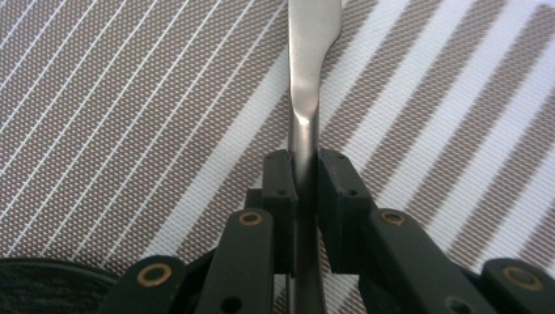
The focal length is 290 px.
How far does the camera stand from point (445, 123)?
117mm

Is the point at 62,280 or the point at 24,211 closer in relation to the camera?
the point at 62,280

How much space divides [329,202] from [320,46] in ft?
0.171

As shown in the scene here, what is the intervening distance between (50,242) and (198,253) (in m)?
0.066

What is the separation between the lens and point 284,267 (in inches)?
3.02

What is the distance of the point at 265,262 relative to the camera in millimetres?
56

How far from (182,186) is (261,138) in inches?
1.55

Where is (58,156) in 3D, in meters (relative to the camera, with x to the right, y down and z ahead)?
(-0.098, 0.000, 0.127)

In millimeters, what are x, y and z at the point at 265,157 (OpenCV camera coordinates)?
(-4, 0, 93)

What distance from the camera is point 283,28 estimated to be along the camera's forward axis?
124 millimetres

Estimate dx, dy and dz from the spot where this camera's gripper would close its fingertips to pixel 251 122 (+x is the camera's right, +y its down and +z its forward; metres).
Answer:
(-0.020, -0.021, 0.009)

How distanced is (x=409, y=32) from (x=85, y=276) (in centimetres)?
15.6

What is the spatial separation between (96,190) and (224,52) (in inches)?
3.25

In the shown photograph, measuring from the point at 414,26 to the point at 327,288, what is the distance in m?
0.112

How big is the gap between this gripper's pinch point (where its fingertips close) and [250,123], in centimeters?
3.0

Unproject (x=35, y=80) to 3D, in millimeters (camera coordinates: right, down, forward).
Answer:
(-111, -35, 131)

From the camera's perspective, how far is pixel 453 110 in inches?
4.61

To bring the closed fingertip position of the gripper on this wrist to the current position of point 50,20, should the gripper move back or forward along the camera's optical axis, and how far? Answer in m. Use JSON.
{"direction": "forward", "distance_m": 0.020}

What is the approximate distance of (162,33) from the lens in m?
0.127

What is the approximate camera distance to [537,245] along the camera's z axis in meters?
0.111

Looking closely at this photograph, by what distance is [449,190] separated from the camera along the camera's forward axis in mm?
115

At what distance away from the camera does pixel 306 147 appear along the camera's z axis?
94mm

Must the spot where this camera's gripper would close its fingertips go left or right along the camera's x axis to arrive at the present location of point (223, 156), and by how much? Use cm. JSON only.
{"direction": "left", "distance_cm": 3.2}

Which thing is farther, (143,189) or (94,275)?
(143,189)
